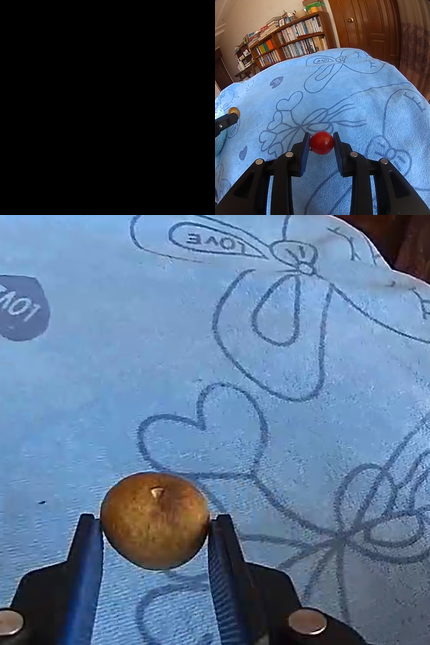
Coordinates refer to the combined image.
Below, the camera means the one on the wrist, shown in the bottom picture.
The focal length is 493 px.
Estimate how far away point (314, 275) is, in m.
0.398
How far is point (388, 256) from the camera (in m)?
1.345
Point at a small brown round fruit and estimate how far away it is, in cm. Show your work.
Position in the image: (155, 530)
Edges: (145, 569), (162, 473)
Size in the image = √((162 − 145)² + (569 − 473)²) = 97 px
Real size ≈ 2.5 cm
Depth = focal length × real size / size in the image = 493 × 2.5 / 97 = 12.7 cm
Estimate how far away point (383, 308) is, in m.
0.370
